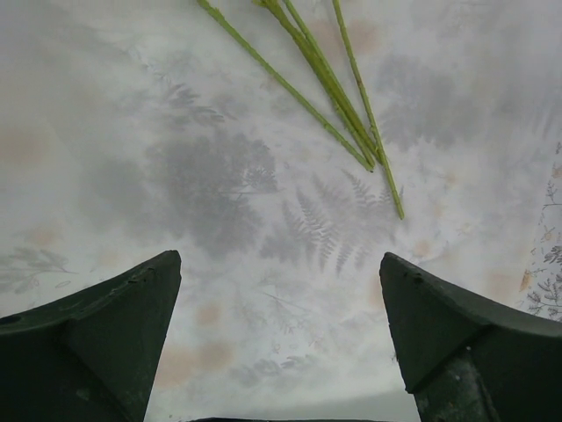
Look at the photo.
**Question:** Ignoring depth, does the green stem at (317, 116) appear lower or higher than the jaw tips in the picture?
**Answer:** Higher.

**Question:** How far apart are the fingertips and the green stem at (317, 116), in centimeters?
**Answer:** Approx. 18.3 cm.

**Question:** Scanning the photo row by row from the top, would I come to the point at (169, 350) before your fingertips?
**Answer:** No.

